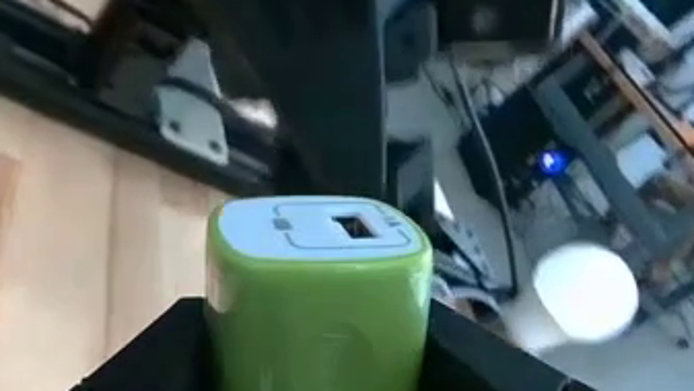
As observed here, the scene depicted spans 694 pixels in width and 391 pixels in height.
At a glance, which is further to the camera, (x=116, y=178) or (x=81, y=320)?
(x=116, y=178)

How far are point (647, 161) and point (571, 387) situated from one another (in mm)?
3556

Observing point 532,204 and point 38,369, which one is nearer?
point 38,369

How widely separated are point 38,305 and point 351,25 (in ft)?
0.707

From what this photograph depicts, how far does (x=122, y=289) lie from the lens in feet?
1.099

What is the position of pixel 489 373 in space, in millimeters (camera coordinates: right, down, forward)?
(16, 20, 78)

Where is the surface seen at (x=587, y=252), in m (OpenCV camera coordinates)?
(0.143, 0.034, 0.425)

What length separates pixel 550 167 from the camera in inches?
137.80

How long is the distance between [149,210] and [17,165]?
8.1cm

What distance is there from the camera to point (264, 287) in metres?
0.080

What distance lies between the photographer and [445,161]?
3387mm

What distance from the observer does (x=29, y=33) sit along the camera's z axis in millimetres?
381

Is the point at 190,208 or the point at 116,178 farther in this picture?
the point at 190,208

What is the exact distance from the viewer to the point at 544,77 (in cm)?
370.2

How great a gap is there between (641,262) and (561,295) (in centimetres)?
298.7

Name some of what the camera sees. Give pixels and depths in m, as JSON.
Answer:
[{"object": "green charger block", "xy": [318, 338], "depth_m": 0.082}]

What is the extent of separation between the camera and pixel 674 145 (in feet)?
10.347

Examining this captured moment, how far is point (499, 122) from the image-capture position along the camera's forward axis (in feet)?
11.741
